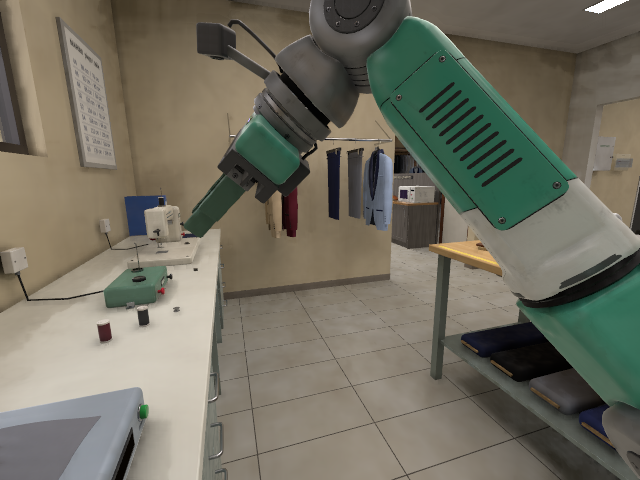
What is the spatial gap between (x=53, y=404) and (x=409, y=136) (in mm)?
678

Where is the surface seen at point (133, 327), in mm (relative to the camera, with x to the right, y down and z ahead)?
(-569, 267, 916)

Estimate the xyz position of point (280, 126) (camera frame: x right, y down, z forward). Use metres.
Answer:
(-0.032, -0.091, 0.242)

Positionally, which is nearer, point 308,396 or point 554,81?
point 308,396

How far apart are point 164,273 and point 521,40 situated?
14.853 ft

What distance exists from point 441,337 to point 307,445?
38.02 inches

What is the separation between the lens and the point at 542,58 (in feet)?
12.418

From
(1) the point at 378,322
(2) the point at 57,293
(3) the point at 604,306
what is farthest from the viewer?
(1) the point at 378,322

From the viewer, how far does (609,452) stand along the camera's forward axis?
3.507ft

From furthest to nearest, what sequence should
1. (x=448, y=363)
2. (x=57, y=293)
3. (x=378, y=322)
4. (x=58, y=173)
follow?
(x=378, y=322)
(x=448, y=363)
(x=58, y=173)
(x=57, y=293)

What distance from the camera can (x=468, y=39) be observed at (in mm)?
3434

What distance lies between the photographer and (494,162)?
0.603 ft

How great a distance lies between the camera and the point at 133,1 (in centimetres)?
247.6

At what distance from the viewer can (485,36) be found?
11.224ft

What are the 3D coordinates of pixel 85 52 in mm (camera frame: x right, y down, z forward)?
(-1434, -1146, 1836)

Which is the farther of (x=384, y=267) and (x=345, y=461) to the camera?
(x=384, y=267)

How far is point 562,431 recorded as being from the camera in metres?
1.163

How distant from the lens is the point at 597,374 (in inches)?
6.72

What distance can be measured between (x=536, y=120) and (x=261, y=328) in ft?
14.092

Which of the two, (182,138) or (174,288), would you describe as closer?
(174,288)

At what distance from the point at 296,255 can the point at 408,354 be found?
1602 mm

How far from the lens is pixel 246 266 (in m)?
3.166

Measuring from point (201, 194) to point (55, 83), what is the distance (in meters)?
1.446
